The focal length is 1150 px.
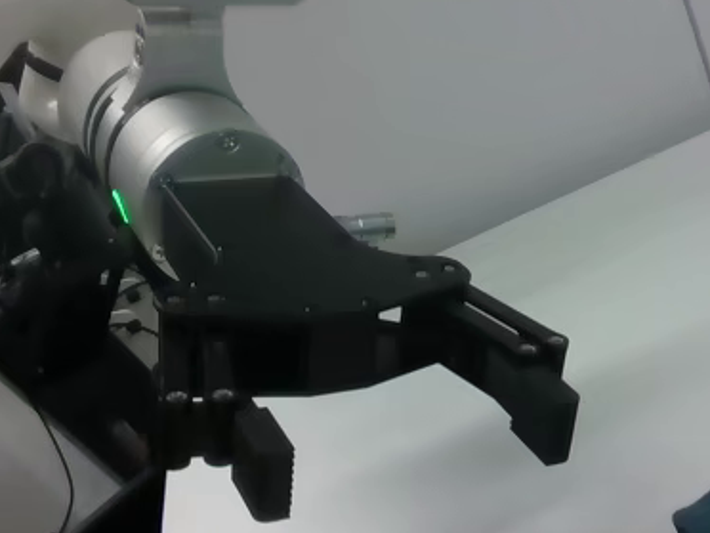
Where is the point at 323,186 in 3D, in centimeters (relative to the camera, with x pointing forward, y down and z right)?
(79.5, -5.5, -2.2)

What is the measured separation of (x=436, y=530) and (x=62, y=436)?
1.408 m

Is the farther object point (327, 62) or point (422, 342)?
point (327, 62)

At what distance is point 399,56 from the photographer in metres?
0.774

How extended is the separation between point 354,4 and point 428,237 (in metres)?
0.168

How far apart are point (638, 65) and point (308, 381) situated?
56.8cm

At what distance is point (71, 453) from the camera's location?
5.803 ft

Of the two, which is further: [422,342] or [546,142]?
[546,142]

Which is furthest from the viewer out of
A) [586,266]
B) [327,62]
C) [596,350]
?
[327,62]

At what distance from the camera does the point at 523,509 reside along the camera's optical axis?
435 millimetres

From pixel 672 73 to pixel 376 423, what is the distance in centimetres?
37.4

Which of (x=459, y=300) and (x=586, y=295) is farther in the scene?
(x=586, y=295)

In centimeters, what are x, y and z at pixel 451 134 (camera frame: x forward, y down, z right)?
(79.3, -9.1, 6.6)

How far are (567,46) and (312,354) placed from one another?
549 millimetres

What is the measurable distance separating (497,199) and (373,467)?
0.331m

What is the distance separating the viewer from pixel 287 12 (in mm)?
757

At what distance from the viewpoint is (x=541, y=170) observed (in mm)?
805

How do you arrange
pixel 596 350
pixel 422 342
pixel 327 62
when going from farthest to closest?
pixel 327 62
pixel 596 350
pixel 422 342

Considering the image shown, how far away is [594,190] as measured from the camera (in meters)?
0.757

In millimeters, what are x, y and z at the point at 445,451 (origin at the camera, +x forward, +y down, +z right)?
(505, 81, 40)

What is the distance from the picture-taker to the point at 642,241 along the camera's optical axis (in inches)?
25.03

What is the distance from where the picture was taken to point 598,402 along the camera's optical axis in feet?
1.596

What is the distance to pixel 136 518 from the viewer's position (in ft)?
2.108
